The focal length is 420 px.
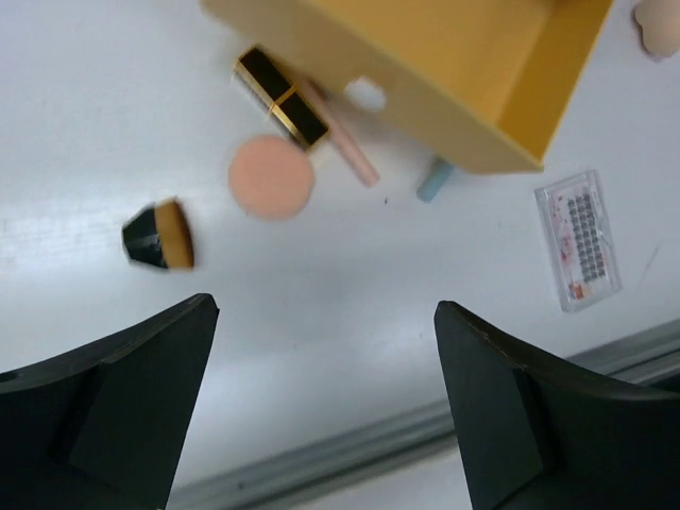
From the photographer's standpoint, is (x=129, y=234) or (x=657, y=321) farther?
(x=657, y=321)

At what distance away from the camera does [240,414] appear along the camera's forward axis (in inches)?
11.94

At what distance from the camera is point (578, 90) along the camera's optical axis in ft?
1.212

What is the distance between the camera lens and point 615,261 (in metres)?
0.395

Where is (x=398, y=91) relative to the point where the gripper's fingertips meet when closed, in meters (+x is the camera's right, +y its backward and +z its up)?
(0.034, -0.049, 0.096)

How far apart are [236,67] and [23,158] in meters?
0.143

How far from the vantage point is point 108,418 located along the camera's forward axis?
0.274 ft

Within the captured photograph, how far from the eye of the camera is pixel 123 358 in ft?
0.292

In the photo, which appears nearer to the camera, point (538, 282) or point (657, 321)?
point (538, 282)

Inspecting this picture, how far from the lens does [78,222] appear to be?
10.43 inches

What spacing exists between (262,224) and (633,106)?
1.193 feet

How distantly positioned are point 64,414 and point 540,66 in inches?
10.93

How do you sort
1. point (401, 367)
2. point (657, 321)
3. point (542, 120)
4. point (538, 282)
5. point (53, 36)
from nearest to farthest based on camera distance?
point (542, 120)
point (53, 36)
point (401, 367)
point (538, 282)
point (657, 321)

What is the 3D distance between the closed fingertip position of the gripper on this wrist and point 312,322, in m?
0.168

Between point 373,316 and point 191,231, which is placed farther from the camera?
point 373,316

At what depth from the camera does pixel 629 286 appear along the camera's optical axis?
0.403 meters

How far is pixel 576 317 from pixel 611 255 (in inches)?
2.72

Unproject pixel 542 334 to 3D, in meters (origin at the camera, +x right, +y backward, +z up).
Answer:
(0.184, -0.377, -0.068)

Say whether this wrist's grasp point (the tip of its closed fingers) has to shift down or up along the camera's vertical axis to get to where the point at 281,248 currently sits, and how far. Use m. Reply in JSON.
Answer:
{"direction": "up", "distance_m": 0.024}

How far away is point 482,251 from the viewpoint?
0.352 meters

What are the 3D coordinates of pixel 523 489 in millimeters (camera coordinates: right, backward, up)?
(35, -80, -44)

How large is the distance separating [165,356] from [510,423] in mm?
85

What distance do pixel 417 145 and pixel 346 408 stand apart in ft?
0.703

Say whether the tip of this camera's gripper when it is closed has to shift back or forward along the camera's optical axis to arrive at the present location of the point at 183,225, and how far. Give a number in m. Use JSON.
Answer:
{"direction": "forward", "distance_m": 0.116}

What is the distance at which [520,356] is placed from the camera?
0.091m

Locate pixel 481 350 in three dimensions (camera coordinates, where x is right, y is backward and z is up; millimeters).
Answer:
(35, -103, -23)

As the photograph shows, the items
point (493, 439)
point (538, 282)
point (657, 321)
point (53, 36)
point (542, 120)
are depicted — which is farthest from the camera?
point (657, 321)
